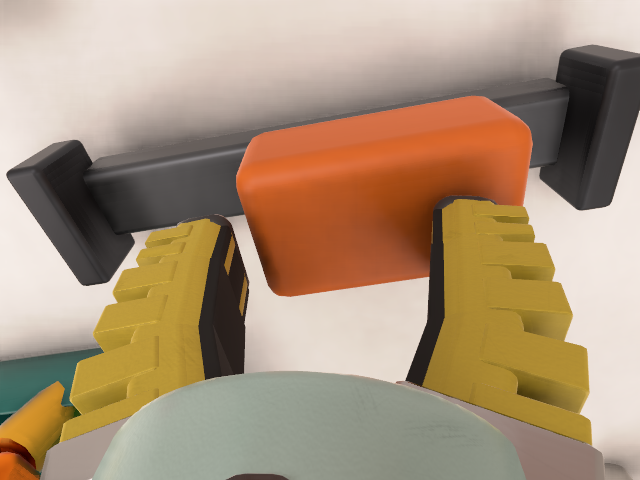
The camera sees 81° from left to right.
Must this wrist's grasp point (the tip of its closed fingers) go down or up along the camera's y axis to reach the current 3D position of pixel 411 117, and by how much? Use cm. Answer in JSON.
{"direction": "up", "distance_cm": 4.8}

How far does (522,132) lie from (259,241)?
8.6 centimetres

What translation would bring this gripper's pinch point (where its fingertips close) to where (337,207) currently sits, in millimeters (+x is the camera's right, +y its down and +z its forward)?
(2, -18, -2)

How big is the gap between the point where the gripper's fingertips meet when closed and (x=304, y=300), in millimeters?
142

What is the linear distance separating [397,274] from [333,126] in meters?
0.056

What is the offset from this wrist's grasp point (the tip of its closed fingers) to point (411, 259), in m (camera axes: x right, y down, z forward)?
(0.028, -0.001, 0.011)

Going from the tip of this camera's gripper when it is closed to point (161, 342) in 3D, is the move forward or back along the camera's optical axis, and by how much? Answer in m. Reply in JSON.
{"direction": "back", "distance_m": 0.042}

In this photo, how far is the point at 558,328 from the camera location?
2.81 inches

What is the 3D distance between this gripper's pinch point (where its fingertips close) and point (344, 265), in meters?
0.012

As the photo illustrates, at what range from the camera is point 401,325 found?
0.891 feet

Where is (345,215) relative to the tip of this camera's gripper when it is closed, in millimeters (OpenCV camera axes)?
(4, -15, 0)

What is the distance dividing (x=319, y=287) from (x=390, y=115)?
6.5 centimetres

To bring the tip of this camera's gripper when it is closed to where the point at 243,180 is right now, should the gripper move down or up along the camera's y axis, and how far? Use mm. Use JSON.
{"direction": "up", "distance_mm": 26}

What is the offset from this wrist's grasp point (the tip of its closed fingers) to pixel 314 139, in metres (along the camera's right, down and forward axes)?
(-0.005, -0.040, 0.004)

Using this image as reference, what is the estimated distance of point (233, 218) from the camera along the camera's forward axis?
0.716 ft

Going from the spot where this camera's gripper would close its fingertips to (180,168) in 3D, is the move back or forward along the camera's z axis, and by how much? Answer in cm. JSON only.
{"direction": "forward", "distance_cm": 4.8}

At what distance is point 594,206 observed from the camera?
15.8 cm

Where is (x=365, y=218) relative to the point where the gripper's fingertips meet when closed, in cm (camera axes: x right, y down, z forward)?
(1.1, -1.4, 0.1)

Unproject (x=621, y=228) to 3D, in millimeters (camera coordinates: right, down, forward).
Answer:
(184, -7, 229)

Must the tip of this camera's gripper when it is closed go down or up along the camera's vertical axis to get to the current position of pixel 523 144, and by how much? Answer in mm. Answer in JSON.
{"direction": "up", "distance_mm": 35}
